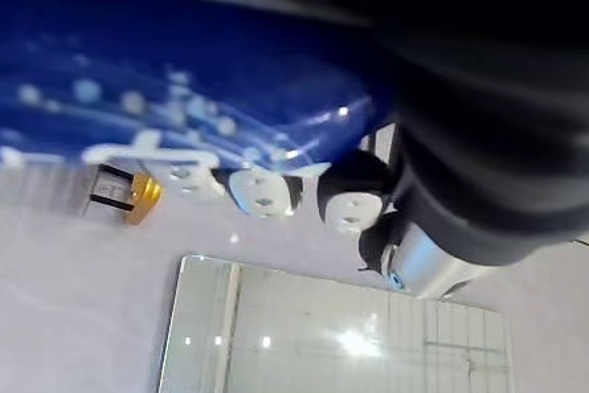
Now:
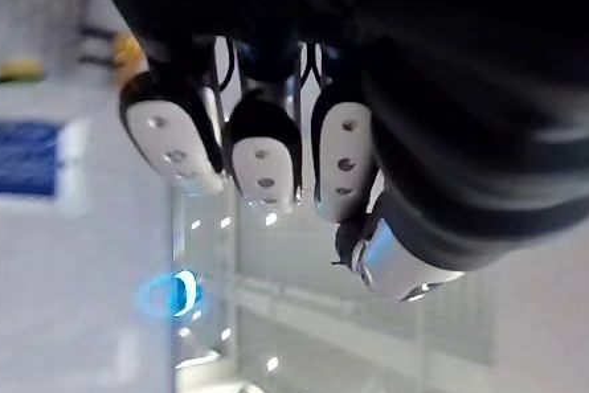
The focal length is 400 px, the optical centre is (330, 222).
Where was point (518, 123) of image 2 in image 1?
on the gripper
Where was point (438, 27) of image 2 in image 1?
on the gripper
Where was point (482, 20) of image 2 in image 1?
on the gripper
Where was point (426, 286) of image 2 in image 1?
on the gripper
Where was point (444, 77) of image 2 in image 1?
on the gripper
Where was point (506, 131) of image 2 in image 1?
on the gripper
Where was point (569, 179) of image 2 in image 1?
on the gripper
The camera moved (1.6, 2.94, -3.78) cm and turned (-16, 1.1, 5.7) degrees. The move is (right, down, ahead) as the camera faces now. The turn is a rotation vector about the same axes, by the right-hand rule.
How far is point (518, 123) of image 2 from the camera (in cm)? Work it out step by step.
In image 1: it moves with the camera, so can't triangulate
Depth by eye ≈ 6.2 cm
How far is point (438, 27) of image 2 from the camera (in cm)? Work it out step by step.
In image 1: it moves with the camera, so can't triangulate
Depth by eye ≈ 5.7 cm
